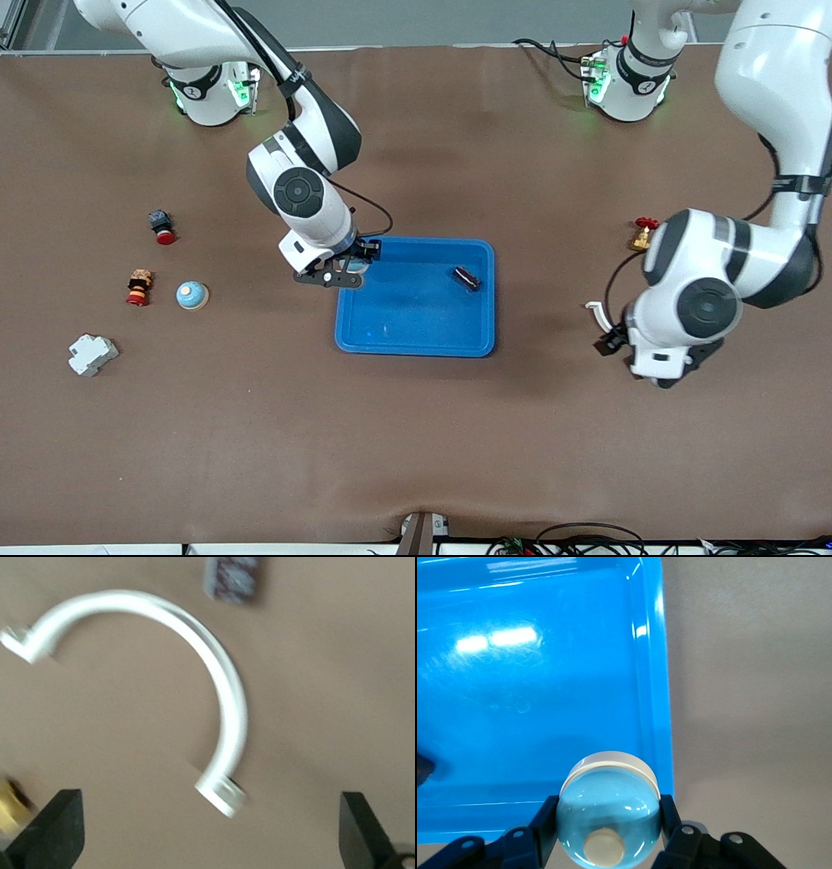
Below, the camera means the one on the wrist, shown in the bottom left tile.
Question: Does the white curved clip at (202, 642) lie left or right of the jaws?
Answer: Left

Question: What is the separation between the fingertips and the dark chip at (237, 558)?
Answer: ~0.142 m

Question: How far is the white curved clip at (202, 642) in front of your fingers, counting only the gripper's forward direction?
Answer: ~0.110 m

